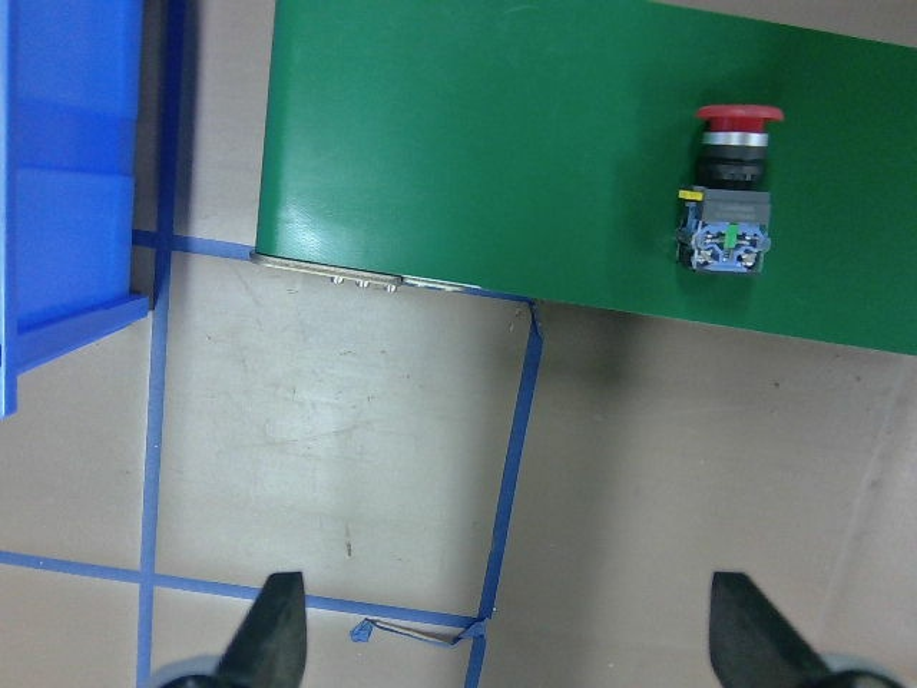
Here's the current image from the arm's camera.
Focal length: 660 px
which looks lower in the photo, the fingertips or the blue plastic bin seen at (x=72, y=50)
The fingertips
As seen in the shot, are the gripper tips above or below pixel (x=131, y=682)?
Above
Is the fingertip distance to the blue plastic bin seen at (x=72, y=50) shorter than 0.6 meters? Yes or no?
Yes
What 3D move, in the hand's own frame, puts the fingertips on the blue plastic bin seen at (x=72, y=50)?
Left by 0.200 meters, up by 0.182 meters, forward by 0.176 meters
